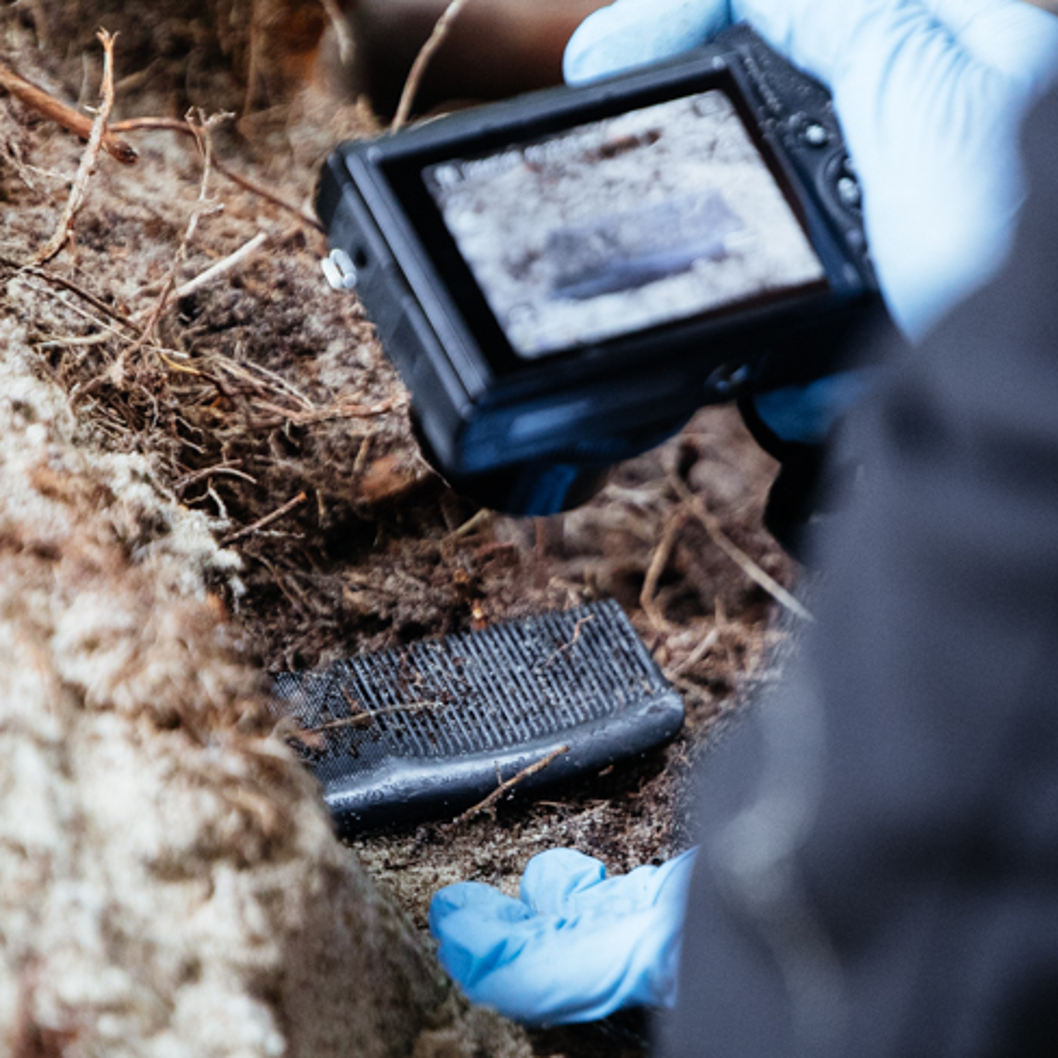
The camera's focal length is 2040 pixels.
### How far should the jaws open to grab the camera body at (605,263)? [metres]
0.097 m

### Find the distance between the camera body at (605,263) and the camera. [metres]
0.390 m

